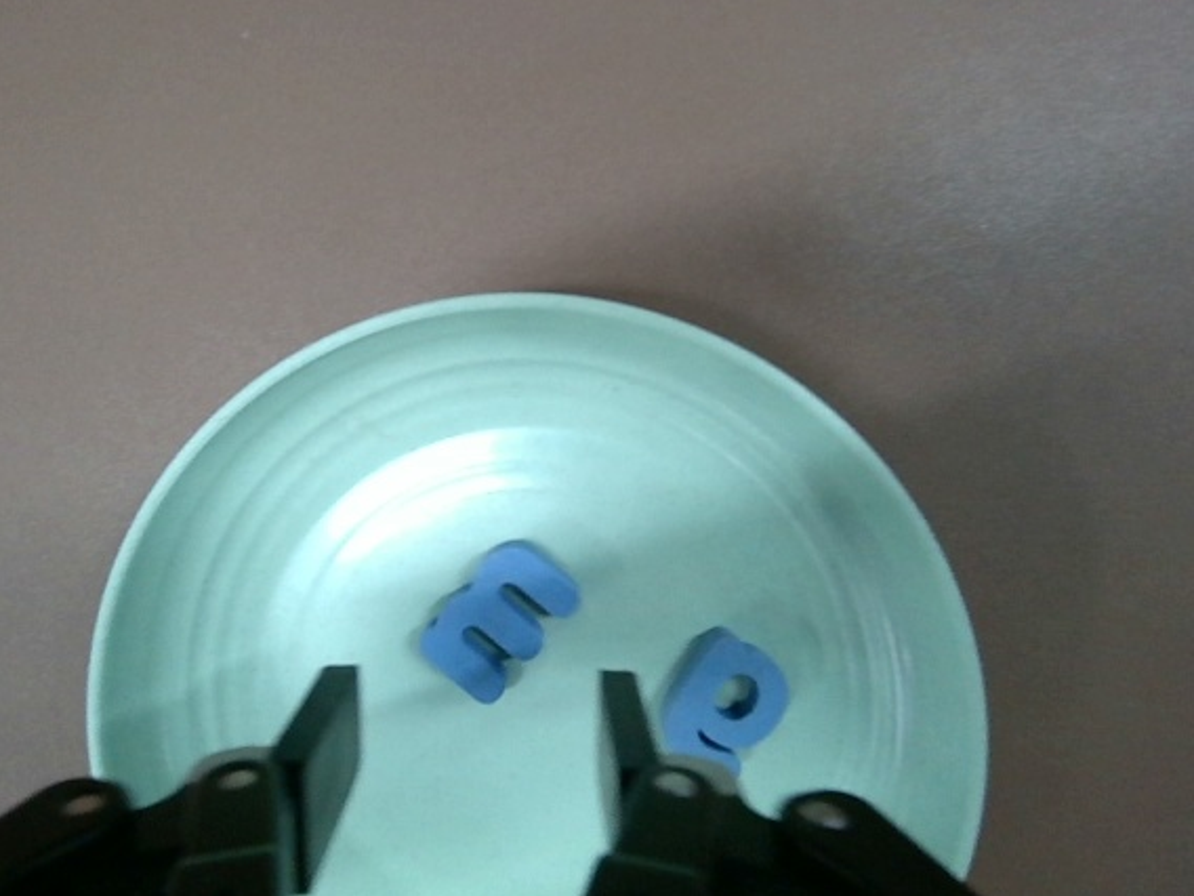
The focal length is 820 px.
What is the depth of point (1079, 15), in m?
0.185
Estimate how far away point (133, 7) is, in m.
0.201
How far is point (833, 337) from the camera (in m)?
0.194
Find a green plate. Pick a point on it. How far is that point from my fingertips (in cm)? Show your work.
Where the fingertips would meet: at (476, 735), depth ~ 16.4 cm
Green plate: at (598, 430), depth ~ 19.3 cm
Ahead = object depth - fingertip depth = 19.3 - 16.4 = 2.9 cm
Right of the fingertips ~ 2.7 cm
Down from the fingertips ~ -6.2 cm
Distance = sqrt(ahead**2 + right**2 + down**2) = sqrt(2.9**2 + 2.7**2 + (-6.2)**2) = 7.4 cm
